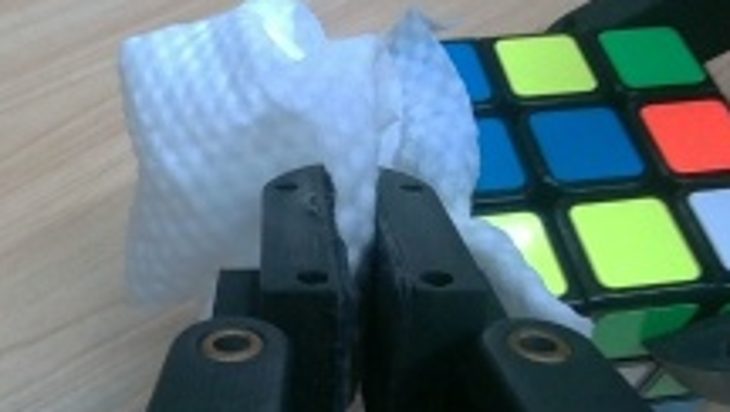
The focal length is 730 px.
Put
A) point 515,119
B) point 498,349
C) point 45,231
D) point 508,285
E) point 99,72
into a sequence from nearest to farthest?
point 498,349, point 508,285, point 515,119, point 45,231, point 99,72

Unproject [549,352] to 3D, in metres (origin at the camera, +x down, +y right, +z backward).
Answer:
(0.014, 0.017, -0.072)

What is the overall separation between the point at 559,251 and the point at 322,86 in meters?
0.040

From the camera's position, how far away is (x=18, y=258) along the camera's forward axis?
169 millimetres

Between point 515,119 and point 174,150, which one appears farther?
point 515,119

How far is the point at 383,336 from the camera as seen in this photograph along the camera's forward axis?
0.082m

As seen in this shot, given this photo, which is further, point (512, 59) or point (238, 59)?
point (512, 59)

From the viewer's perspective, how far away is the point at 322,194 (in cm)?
9.0

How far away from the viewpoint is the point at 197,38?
101mm

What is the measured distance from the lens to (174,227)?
0.100 meters

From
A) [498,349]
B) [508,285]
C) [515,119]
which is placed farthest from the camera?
[515,119]

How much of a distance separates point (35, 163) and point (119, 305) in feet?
0.167

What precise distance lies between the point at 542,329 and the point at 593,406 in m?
0.012

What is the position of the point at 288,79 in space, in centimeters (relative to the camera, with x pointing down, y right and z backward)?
(-1.7, -1.0, -9.6)

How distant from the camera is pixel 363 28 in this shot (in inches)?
9.17

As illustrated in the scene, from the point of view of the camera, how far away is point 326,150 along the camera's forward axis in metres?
0.094

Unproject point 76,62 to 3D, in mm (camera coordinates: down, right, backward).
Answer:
(-43, -87, -210)

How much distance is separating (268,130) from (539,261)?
4.0 cm

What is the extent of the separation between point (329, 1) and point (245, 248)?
0.157 m

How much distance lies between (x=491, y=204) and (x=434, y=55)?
0.030 meters

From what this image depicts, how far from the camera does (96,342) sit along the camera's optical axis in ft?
0.522

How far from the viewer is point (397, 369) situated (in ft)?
0.251
